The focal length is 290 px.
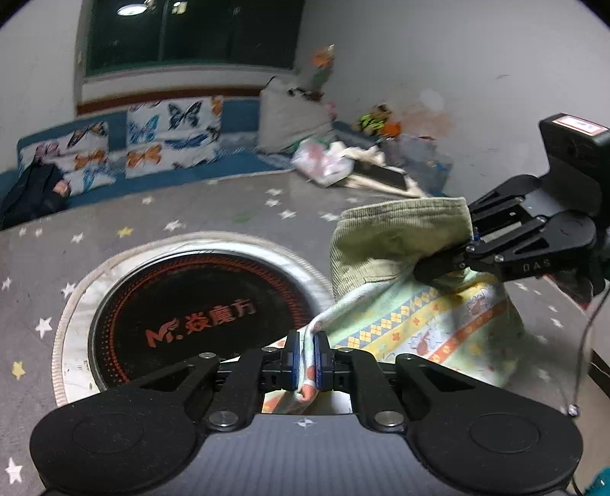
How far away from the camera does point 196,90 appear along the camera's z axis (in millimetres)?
1698

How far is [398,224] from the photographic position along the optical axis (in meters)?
0.169

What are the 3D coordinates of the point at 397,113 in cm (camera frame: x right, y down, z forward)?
(65.6, -113.6, 177.7)

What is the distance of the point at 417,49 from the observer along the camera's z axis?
143.9cm

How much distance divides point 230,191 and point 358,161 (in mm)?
331

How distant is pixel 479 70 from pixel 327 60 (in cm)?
119.4

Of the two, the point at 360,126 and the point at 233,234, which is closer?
the point at 233,234

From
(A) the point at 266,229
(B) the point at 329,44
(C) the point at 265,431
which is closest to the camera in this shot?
(C) the point at 265,431

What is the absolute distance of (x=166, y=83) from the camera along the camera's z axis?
68.23 inches

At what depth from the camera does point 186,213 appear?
41.3 cm

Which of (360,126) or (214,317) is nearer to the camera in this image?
(214,317)

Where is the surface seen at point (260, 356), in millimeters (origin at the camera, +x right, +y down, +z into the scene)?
(-17, 33, 103)

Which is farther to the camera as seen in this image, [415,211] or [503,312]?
[503,312]

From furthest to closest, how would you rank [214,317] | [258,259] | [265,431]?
[258,259] > [214,317] > [265,431]

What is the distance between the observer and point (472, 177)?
1494 millimetres

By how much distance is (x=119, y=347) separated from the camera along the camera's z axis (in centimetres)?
21.6

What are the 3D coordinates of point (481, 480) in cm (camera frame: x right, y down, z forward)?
(3.3, 4.0, 3.4)

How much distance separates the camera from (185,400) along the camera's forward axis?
0.064 metres

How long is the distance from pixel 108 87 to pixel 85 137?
0.824 metres

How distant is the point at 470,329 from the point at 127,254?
39.2cm

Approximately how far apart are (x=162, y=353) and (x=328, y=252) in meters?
0.243

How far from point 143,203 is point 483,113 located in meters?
1.806

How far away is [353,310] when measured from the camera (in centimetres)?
17.6
